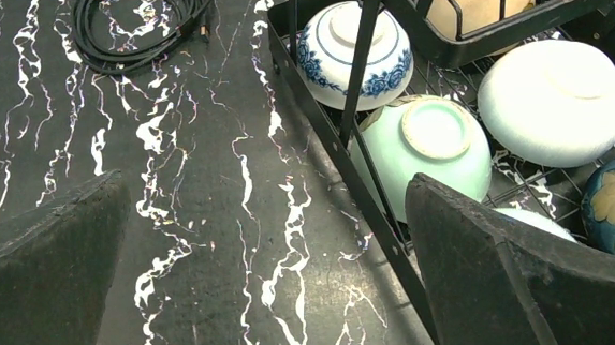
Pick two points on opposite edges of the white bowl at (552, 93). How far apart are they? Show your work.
Actual span: about 10.7 cm
Opposite edges: (554, 40), (554, 166)
Span in the image = 166 - 40 = 126 px
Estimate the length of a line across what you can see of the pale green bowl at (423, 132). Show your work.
Actual span: about 9.3 cm
Opposite edges: (376, 172), (484, 133)
Span in the image = sqrt((484 - 376)^2 + (172 - 133)^2) = 115 px
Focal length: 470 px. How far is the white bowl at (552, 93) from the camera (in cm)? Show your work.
Depth = focal length * actual span / span in the image = 470 * 10.7 / 126 = 39.9 cm
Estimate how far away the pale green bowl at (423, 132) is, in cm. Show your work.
Depth = focal length * actual span / span in the image = 470 * 9.3 / 115 = 38.0 cm
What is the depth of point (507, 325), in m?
0.086
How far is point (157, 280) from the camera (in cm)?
39.8
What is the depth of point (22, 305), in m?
0.086
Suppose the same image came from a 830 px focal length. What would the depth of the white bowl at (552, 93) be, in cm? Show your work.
Depth = focal length * actual span / span in the image = 830 * 10.7 / 126 = 70.5 cm
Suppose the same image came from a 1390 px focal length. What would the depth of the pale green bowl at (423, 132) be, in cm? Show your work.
Depth = focal length * actual span / span in the image = 1390 * 9.3 / 115 = 112.4 cm
